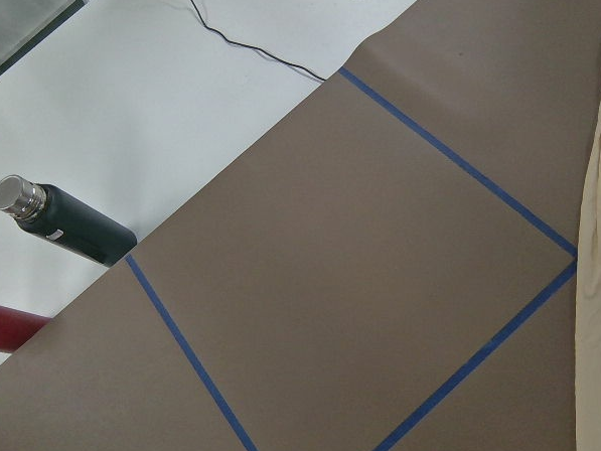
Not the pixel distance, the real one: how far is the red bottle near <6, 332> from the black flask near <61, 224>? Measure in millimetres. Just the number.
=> 175
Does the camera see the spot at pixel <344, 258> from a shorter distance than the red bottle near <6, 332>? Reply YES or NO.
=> YES
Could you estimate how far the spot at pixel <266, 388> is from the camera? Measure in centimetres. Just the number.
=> 53.7
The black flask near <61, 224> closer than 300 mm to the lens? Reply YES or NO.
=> NO
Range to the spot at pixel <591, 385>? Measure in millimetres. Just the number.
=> 447
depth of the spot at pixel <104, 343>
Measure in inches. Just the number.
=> 24.2
